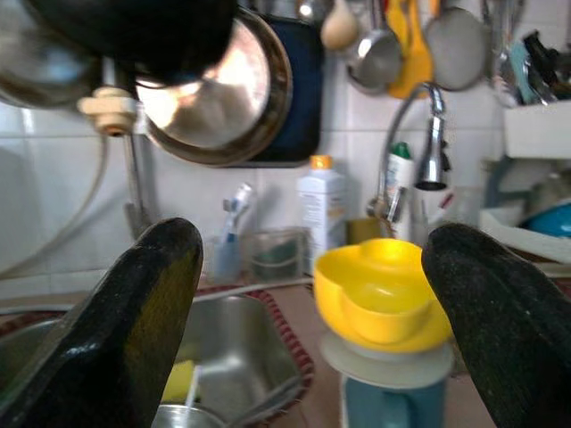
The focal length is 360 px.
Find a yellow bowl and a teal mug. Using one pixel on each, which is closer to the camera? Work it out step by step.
Yellow bowl: at (376, 299), depth ~ 28.5 cm
Teal mug: at (371, 406), depth ~ 24.6 cm
Compare the depths: 24.6 < 28.5
Closer: teal mug
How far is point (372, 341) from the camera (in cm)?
20.9
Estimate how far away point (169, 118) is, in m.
0.59
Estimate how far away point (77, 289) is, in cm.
64.8
